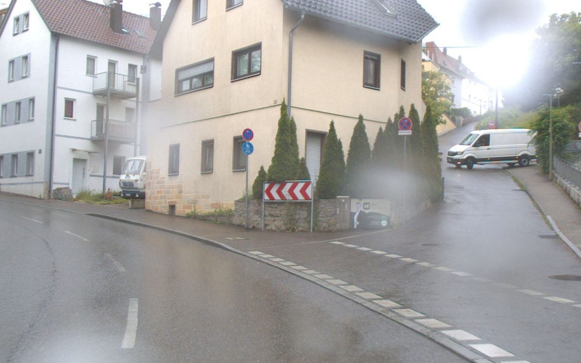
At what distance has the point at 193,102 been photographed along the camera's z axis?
2805 centimetres

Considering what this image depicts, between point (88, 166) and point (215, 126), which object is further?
point (88, 166)

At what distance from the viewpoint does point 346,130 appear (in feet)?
83.1

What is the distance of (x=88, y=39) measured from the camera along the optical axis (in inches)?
1556

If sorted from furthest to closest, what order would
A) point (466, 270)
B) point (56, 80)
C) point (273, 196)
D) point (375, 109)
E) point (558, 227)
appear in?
1. point (56, 80)
2. point (375, 109)
3. point (273, 196)
4. point (558, 227)
5. point (466, 270)

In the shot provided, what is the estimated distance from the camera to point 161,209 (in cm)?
2973

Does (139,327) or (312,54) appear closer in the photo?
(139,327)

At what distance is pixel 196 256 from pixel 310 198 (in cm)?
816

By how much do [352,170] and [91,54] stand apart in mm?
24362

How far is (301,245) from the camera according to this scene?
667 inches

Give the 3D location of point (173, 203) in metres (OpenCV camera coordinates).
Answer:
(-4.92, 0.86, 28.96)

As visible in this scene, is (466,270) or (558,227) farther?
(558,227)

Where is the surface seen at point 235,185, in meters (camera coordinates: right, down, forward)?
(-2.05, 0.16, 25.41)

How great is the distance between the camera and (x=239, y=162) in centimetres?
2550

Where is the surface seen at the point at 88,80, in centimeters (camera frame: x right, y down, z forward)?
(-1163, -555, 3967)

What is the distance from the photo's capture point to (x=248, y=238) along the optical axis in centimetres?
1847

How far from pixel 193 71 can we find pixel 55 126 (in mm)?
13316

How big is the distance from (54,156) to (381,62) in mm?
20377

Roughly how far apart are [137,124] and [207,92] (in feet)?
45.4

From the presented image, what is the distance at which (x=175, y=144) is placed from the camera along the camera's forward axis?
29.1 metres

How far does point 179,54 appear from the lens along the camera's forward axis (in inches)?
1149

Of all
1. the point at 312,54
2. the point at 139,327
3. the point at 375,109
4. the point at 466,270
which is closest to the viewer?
the point at 139,327

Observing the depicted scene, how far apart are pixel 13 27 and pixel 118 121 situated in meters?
9.10
